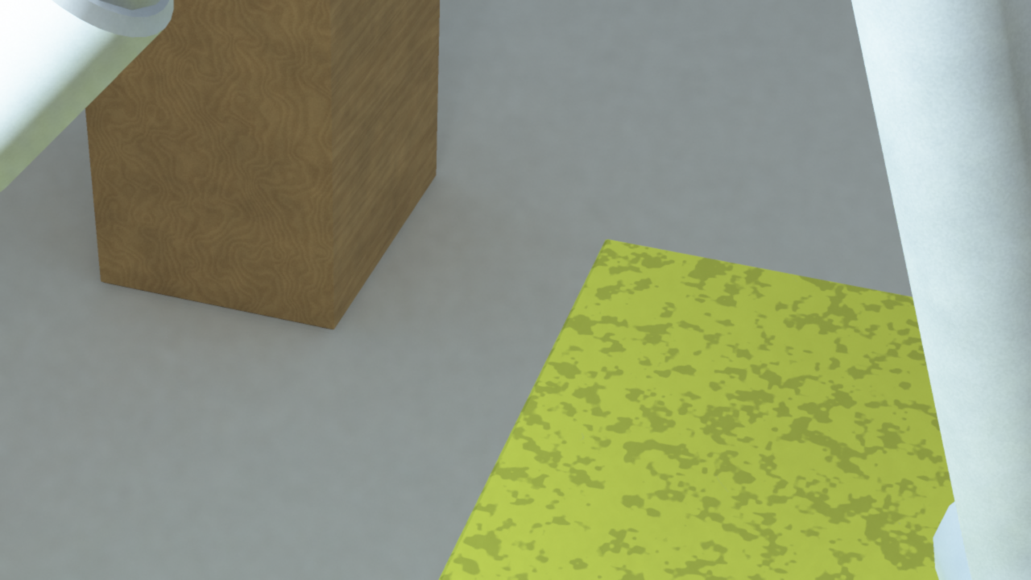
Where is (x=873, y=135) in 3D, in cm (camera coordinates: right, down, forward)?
(53.6, -23.1, 298.4)

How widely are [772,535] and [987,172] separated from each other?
45.5cm

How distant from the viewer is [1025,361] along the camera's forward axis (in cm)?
49.6

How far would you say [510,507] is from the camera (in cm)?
90.7

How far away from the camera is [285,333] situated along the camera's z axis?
8.184ft

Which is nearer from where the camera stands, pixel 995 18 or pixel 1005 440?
pixel 995 18

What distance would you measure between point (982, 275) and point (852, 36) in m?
2.843

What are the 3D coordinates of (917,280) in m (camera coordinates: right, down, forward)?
(0.101, -0.002, 0.499)

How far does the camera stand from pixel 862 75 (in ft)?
10.325

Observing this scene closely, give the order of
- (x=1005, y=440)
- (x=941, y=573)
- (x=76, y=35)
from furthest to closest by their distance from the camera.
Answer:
(x=941, y=573), (x=1005, y=440), (x=76, y=35)

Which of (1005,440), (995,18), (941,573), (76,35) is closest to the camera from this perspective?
(76,35)

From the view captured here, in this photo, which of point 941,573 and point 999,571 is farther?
point 941,573

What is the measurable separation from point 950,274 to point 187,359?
202.1 cm

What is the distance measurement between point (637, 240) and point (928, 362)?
2197 mm

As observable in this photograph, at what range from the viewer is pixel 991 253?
1.568ft

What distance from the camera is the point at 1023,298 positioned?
0.486 meters

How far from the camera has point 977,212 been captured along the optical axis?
18.57 inches

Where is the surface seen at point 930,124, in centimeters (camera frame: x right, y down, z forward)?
(9.6, -3.8, 46.0)

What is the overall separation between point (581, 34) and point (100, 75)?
9.295 feet

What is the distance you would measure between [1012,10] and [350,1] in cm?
191.8

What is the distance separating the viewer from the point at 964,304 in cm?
48.9

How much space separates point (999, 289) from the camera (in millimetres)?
484
